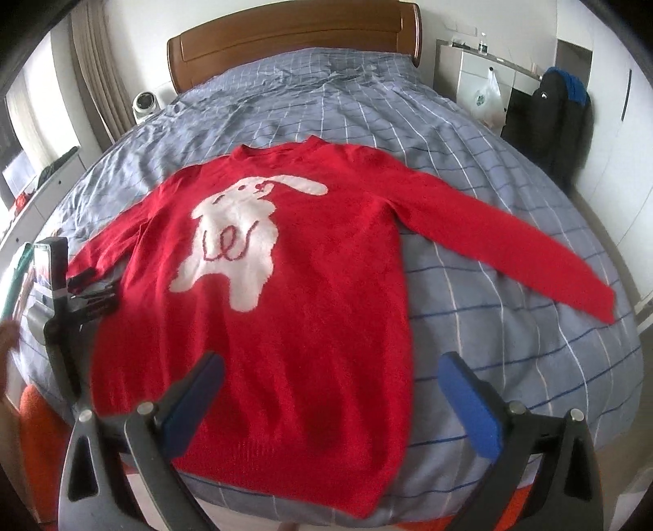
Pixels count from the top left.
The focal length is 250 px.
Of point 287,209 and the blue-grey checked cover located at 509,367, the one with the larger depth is point 287,209.
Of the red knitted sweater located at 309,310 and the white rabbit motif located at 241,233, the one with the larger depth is the white rabbit motif.
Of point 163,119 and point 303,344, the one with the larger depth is point 163,119.
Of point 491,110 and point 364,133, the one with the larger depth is point 491,110.
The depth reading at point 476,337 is 185 millimeters.
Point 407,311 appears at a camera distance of 202 millimeters.
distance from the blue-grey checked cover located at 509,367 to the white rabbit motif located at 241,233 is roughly 303 millimeters
